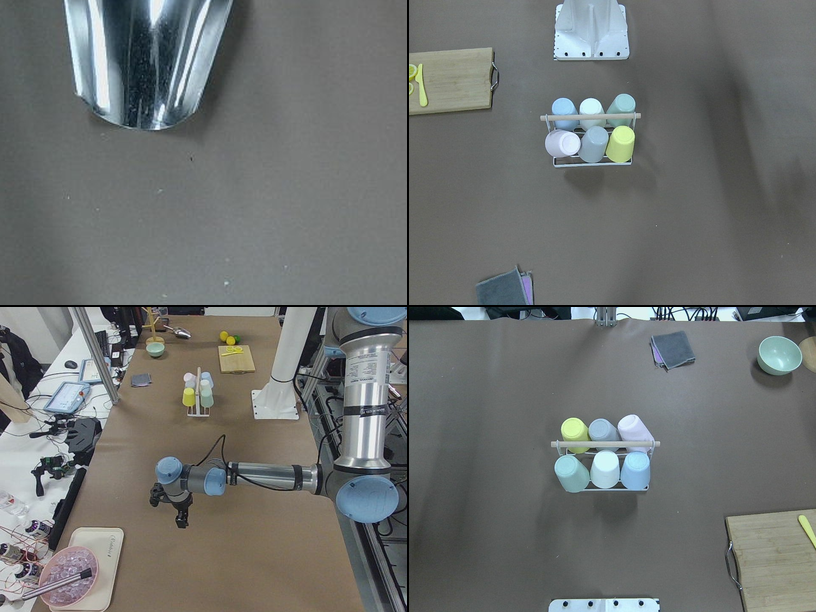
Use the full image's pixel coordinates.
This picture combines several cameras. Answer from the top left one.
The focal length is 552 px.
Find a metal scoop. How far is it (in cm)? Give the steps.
Location: (150, 34)
Edge pixels: (68, 41), (221, 41)
Size in pixels = 221 − 68 = 153 px
True size ≈ 8.4 cm
Depth = focal length × true size / size in pixels = 552 × 8.4 / 153 = 30.3 cm
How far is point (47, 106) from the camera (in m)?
0.329
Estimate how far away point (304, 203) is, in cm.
34.2
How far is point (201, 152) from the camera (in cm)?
33.6
